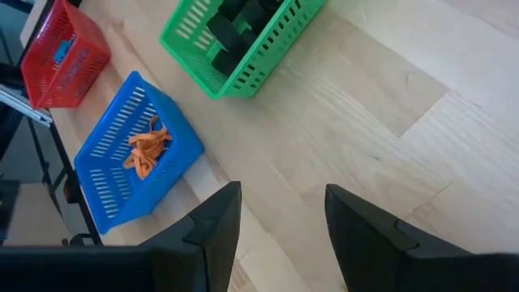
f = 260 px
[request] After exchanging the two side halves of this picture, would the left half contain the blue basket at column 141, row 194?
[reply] no
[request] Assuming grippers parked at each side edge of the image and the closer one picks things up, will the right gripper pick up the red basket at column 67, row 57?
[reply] no
